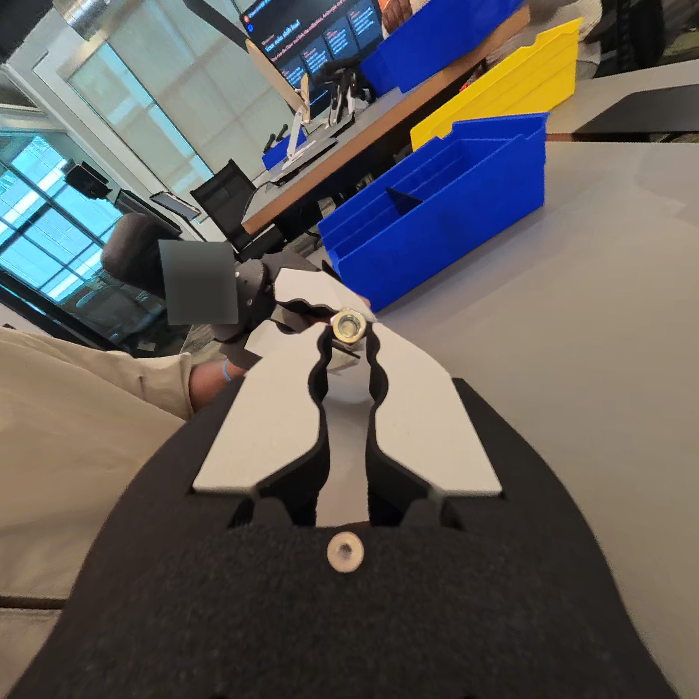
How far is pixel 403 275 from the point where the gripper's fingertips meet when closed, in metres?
0.282

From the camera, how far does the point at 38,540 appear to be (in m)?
0.224

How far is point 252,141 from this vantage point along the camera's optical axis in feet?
13.605

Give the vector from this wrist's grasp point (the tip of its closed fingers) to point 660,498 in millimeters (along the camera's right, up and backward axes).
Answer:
(174, -93, -20)

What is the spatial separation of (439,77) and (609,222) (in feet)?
1.789

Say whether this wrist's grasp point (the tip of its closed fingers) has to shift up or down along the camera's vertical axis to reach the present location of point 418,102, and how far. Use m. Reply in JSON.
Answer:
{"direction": "up", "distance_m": 0.529}

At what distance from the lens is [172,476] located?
6.5 cm

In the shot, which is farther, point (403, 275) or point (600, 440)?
point (403, 275)

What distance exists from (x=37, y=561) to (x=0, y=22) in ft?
17.280

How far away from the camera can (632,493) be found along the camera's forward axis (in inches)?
6.73

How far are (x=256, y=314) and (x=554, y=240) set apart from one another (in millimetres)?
339

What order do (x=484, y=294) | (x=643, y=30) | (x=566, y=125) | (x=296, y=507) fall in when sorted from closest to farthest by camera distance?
(x=296, y=507)
(x=484, y=294)
(x=566, y=125)
(x=643, y=30)

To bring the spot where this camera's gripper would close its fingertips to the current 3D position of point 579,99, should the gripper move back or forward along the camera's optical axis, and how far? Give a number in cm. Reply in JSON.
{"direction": "forward", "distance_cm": 38.5}

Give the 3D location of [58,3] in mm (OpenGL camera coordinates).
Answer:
(-2613, 3107, -2636)

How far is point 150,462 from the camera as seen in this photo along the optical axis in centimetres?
6.8

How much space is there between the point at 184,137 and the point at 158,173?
636 millimetres

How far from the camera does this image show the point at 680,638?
13.3 centimetres

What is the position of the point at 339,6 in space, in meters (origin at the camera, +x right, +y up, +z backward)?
(-0.090, 3.207, -2.741)

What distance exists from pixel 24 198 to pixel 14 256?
28.00 inches

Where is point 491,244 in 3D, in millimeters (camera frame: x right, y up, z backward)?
(190, 141, -393)

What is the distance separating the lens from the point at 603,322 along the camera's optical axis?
0.802 ft

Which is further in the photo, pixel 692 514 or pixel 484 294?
pixel 484 294

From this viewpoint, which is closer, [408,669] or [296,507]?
[408,669]

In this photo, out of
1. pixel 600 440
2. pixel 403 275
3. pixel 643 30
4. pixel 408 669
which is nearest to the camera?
pixel 408 669

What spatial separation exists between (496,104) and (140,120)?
513.8 centimetres

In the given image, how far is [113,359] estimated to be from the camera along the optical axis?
1.252ft

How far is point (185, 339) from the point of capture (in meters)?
3.654
